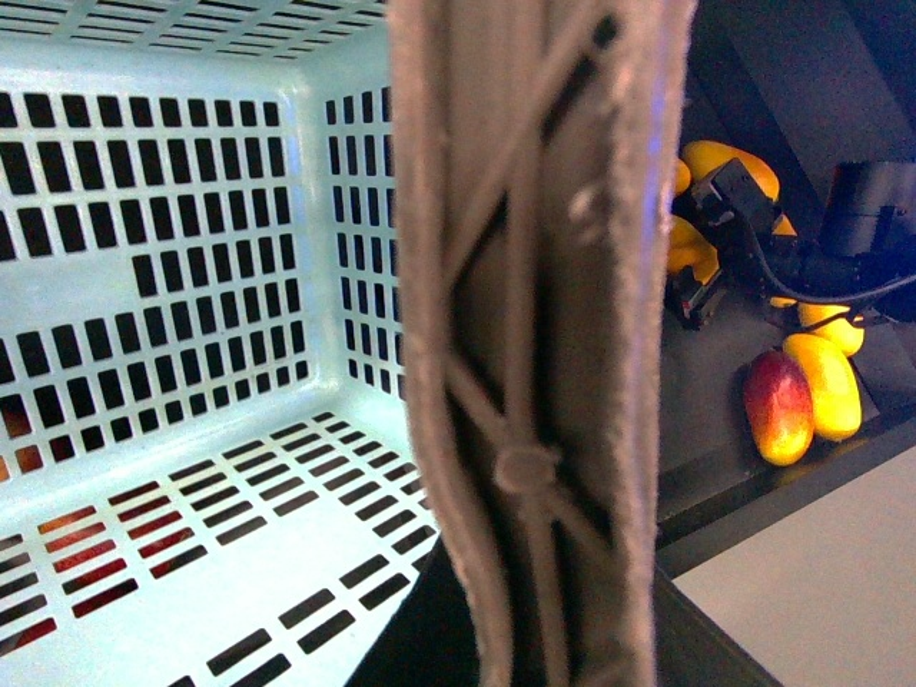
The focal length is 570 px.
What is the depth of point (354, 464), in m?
0.306
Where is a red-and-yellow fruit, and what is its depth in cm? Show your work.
Location: (776, 405)
Opposite edges: (747, 415), (811, 399)
Size in the image = √((811 - 747)² + (415 - 399)²) = 66 px
True size ≈ 6.5 cm
Depth = focal length × true size / size in the image = 570 × 6.5 / 66 = 56.1 cm
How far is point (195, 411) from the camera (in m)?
0.309
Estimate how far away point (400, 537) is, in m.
0.259
